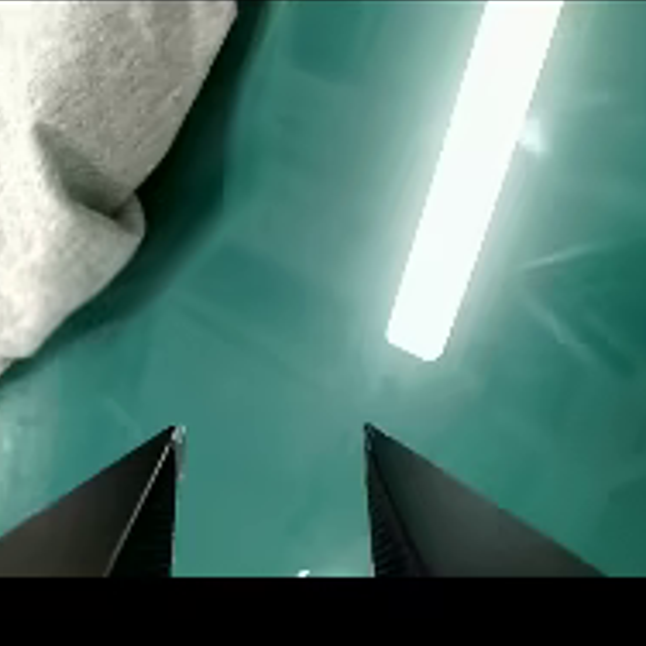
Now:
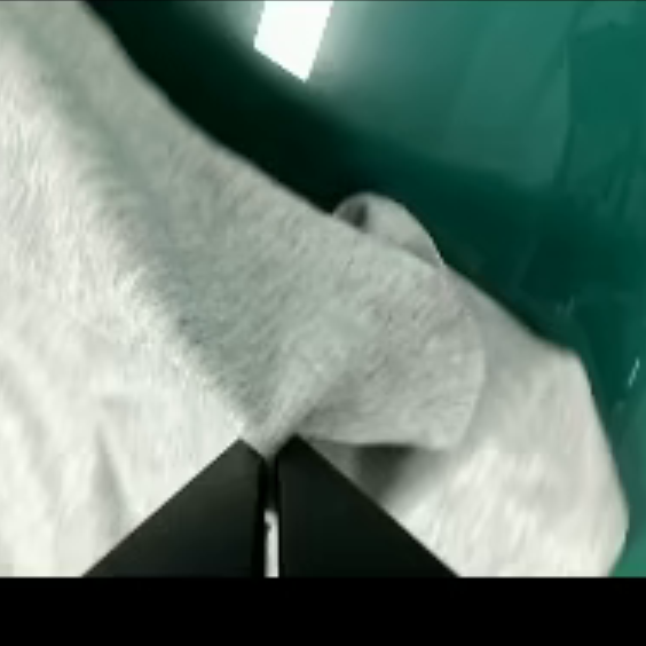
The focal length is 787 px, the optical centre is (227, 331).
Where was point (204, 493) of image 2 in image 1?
on the gripper
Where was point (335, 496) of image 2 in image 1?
on the gripper
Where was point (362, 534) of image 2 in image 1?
on the gripper
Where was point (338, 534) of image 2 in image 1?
on the gripper
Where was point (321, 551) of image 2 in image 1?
on the gripper
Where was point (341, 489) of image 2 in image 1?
on the gripper
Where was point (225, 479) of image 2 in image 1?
on the gripper
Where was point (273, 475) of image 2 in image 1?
on the gripper
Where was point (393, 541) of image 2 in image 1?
on the gripper
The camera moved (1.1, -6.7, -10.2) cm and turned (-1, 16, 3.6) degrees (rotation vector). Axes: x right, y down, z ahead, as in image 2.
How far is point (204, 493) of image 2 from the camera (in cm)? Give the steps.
Same point in image 1: it moves with the camera, so can't triangulate
Depth by eye ≈ 13.1 cm
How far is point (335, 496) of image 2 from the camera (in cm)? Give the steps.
Same point in image 1: it moves with the camera, so can't triangulate
Depth by eye ≈ 12.8 cm
